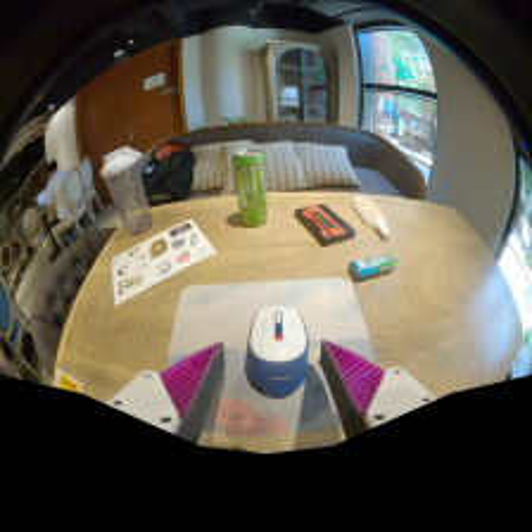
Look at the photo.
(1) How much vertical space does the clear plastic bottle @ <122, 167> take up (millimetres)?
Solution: 202 mm.
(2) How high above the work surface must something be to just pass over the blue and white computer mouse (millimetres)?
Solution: 49 mm.
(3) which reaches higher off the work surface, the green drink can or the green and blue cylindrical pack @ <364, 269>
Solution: The green drink can.
